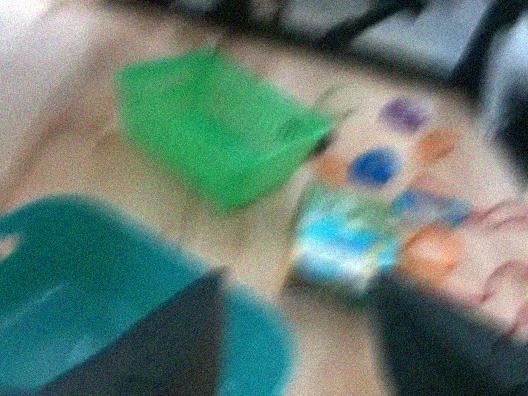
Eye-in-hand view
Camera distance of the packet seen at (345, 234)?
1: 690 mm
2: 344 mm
2
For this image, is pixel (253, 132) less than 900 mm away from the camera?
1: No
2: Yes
2
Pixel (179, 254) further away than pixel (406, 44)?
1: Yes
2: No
2
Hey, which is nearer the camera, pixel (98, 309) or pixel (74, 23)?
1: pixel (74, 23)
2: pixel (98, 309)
2
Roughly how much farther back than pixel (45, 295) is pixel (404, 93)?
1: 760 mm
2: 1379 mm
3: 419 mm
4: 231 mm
3
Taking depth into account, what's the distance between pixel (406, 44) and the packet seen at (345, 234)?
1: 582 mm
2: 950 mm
1
